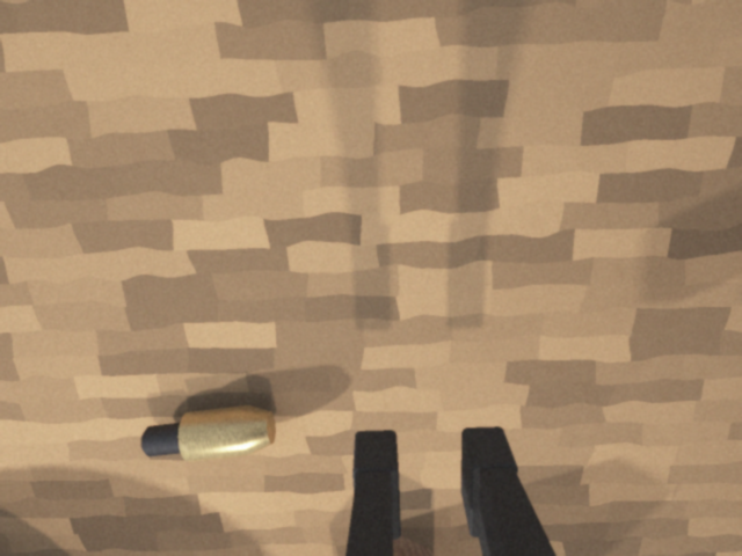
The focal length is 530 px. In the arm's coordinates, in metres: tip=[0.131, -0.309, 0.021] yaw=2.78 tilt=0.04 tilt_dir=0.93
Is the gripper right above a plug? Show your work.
Plug: pixel (212, 434)
Where the gripper would land: (419, 387)
Gap right in the picture: about -0.062 m
Gap up in the picture: about -0.005 m
Picture right, in the arm's axes = (cos(yaw), sin(yaw)) = (cos(2.78), sin(2.78)) = (-0.935, 0.354)
Picture up, in the arm's axes = (-sin(yaw), cos(yaw)) = (-0.354, -0.935)
Move = gap right * picture right + gap up * picture up = -0.062 * (-0.935, 0.354) + (-0.005) * (-0.354, -0.935) = (0.060, -0.017) m
Target = tip + move = (0.131, -0.309) + (0.060, -0.017) = (0.191, -0.326) m
Length of the move = sqrt(0.060^2 + (-0.017)^2) = 0.062 m
Lined up (within 0.02 m)? 0.062 >= 0.02, so no
